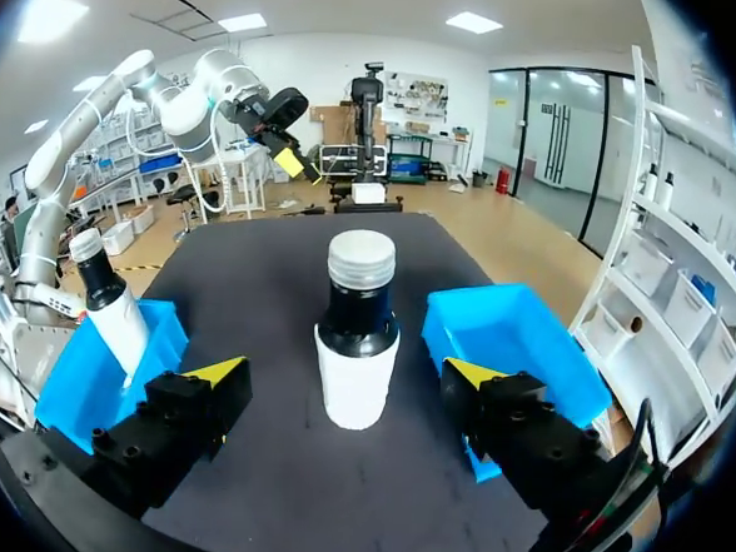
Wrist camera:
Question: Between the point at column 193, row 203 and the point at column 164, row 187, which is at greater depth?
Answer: The point at column 193, row 203

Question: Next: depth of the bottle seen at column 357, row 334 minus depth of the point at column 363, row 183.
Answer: -2.33 meters

